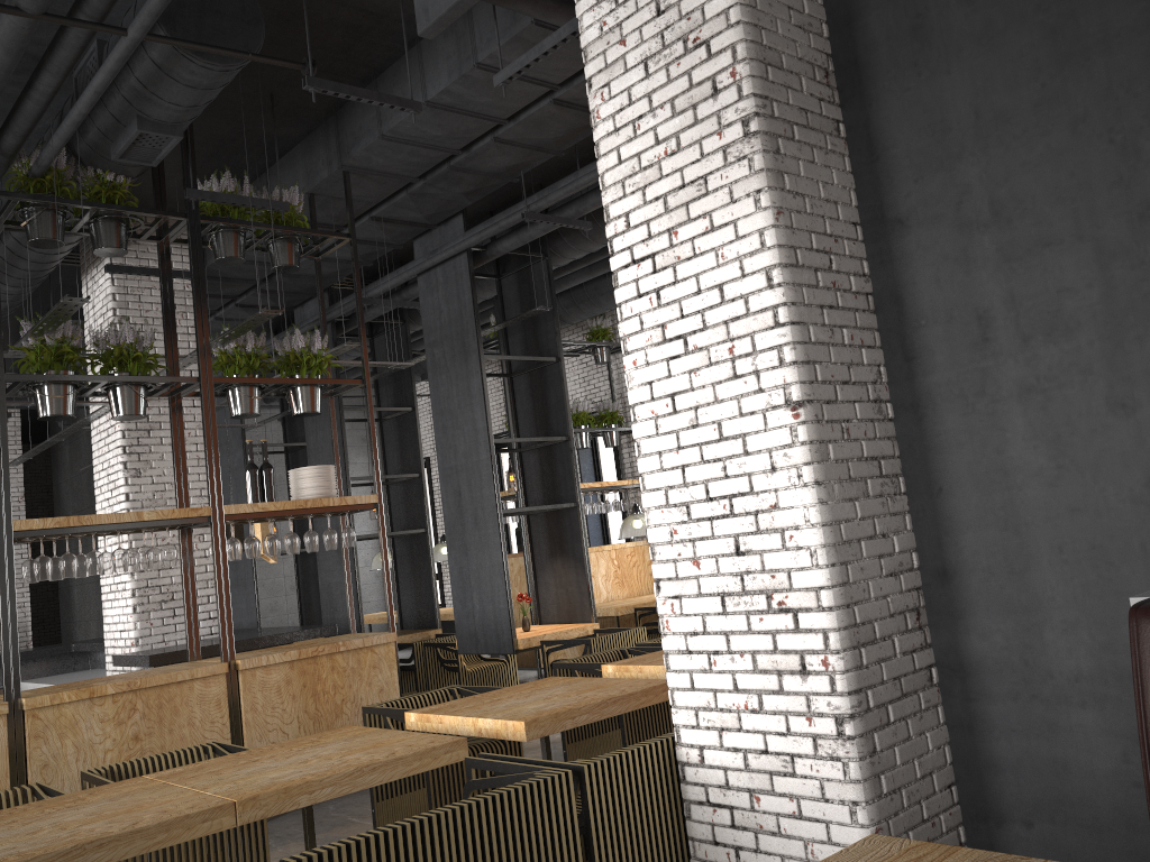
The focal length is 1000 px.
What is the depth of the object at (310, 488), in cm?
725.8
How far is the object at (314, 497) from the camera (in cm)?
724.8
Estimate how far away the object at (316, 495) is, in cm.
725.1
